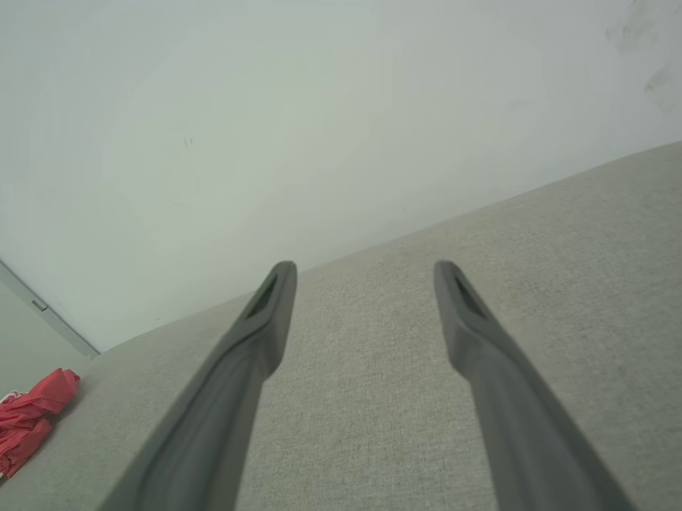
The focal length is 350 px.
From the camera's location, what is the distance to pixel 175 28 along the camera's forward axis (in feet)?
1.828

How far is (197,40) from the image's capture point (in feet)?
1.841

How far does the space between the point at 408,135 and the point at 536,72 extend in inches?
8.49

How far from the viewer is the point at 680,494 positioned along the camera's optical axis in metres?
0.140

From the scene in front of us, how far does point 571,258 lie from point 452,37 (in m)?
0.397

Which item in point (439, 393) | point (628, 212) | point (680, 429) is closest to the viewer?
point (680, 429)

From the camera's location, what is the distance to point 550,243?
313mm

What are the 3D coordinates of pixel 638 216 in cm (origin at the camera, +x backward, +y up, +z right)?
(-29.1, 3.5, 27.0)

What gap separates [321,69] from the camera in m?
0.553

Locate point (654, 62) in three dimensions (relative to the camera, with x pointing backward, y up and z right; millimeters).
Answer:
(-468, 292, 472)

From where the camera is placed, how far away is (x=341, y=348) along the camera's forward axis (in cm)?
32.4

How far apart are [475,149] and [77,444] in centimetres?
69.6

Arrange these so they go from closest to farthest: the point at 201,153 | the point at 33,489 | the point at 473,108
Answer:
the point at 33,489
the point at 473,108
the point at 201,153

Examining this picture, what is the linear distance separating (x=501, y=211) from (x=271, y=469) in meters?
0.365

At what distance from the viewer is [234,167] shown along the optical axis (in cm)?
66.0

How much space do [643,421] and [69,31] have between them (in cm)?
88.8

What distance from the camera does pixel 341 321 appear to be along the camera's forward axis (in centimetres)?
36.1

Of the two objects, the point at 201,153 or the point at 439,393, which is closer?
the point at 439,393

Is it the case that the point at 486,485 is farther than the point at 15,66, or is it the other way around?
the point at 15,66

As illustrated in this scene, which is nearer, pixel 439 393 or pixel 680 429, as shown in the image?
pixel 680 429

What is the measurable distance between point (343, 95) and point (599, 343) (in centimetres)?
50.7

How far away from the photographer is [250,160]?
0.648m

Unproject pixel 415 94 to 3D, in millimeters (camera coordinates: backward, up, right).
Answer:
(-548, 263, 121)
